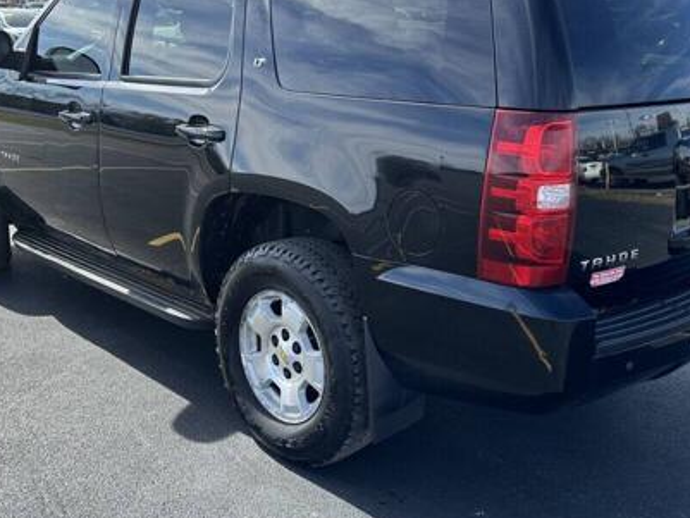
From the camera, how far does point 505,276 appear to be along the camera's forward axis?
230 centimetres

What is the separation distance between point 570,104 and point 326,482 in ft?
5.45

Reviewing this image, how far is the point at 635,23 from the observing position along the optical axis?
250 cm

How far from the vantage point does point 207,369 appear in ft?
12.9

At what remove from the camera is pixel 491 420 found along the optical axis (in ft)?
11.5

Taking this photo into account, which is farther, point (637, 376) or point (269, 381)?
point (269, 381)

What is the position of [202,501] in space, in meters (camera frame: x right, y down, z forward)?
(-0.50, 0.85, 2.86)

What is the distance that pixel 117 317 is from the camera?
4.56 meters

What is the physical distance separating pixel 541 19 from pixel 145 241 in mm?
2076

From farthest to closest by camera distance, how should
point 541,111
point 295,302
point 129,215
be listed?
point 129,215
point 295,302
point 541,111

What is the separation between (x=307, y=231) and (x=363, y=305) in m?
0.56

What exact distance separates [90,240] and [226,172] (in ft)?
4.36

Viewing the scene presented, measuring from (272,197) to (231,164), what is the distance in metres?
0.22

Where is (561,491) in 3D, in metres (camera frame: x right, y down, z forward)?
(0.81, 0.86, 2.98)

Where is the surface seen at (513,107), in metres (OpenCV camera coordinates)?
(0.48, -0.43, 2.23)

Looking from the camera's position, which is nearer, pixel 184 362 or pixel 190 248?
pixel 190 248

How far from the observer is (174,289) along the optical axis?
3.60 m

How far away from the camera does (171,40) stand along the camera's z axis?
3.38 m

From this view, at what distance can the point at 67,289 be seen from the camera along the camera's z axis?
4962 millimetres

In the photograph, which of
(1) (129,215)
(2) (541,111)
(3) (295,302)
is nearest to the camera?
(2) (541,111)

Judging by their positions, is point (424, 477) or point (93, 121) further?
point (93, 121)

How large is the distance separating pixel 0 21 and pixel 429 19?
74.2ft

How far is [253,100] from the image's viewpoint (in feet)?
9.56
